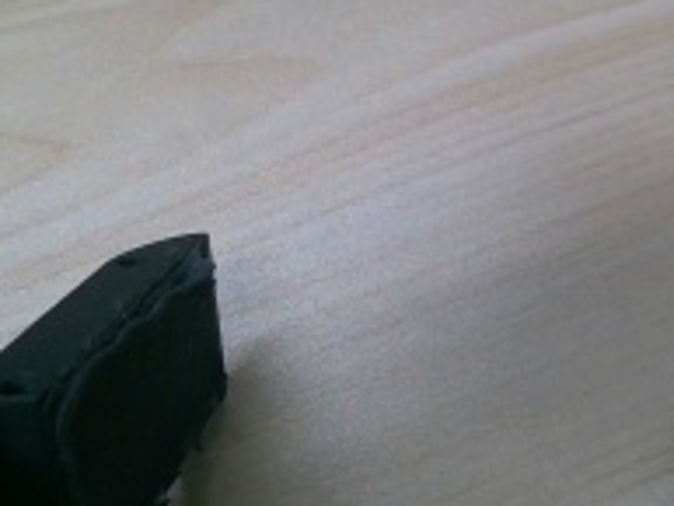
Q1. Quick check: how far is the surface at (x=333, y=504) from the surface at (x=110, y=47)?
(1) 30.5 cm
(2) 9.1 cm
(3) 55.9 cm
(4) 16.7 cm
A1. 2

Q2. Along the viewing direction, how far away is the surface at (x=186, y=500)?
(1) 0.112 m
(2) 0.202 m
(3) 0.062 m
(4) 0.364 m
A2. 1

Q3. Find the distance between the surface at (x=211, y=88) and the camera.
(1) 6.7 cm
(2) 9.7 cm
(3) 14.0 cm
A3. 3

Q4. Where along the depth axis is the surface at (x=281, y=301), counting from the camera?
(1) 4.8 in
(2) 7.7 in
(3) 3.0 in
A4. 1

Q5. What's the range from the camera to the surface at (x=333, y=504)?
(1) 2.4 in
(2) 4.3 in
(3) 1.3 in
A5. 2

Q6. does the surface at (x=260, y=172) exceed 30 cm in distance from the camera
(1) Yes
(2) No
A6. 2

